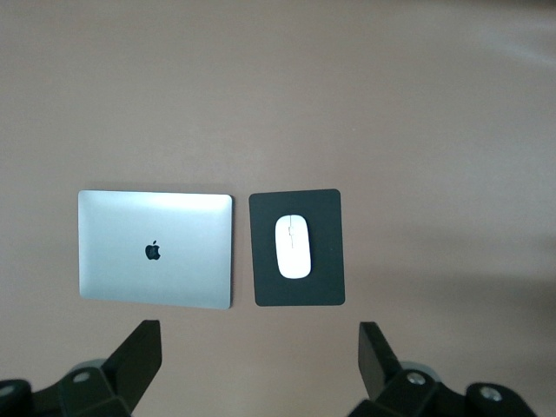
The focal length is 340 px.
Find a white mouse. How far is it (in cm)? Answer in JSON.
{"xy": [292, 234], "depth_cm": 58.7}
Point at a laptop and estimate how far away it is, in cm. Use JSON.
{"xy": [155, 248], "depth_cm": 63.1}
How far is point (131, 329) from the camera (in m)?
0.654
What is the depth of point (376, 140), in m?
0.582
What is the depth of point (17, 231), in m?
0.669
